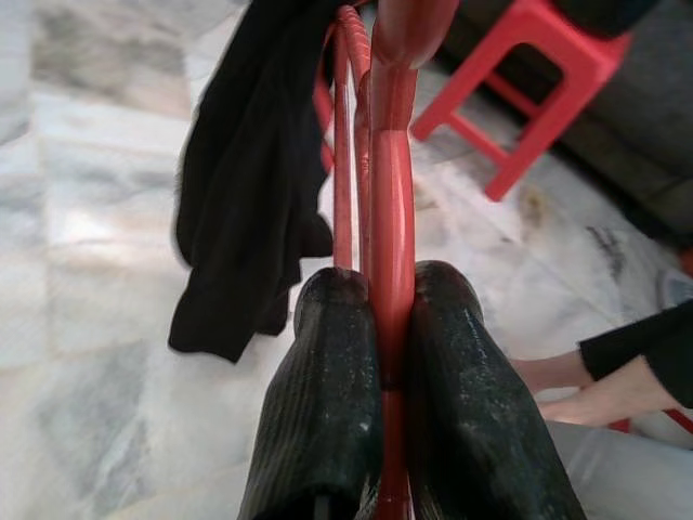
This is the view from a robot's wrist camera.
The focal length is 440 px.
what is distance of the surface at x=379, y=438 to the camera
Looks like 5.8 cm.
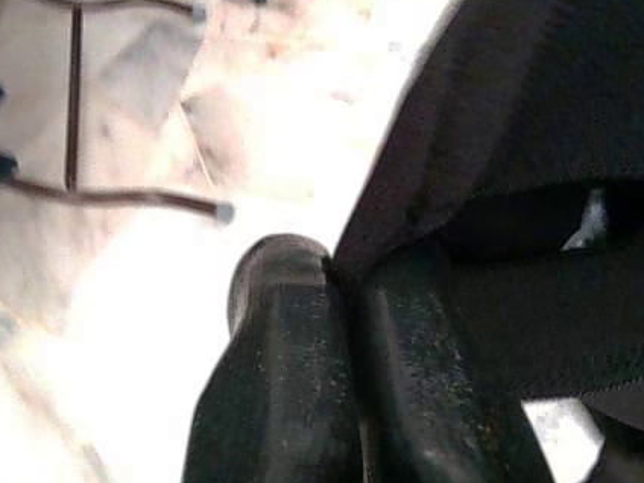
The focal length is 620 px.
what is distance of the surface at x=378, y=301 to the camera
Looks like 7.0 cm.
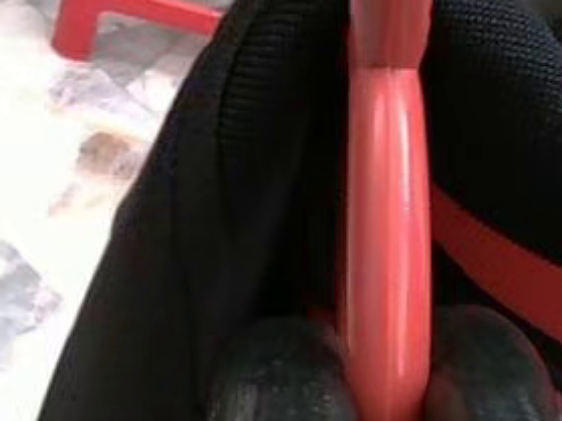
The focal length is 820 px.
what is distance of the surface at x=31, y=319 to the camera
Looks like 97.4 cm.
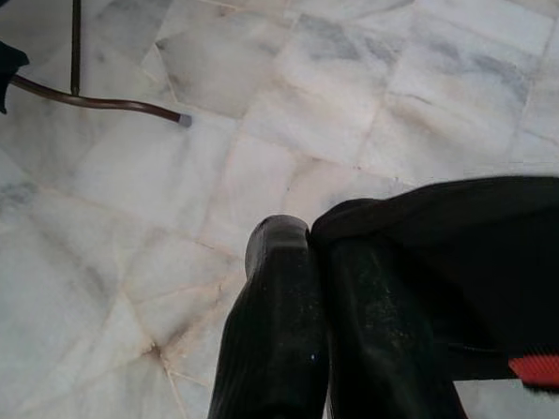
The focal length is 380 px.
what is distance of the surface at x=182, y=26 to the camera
Looks like 95.1 cm.
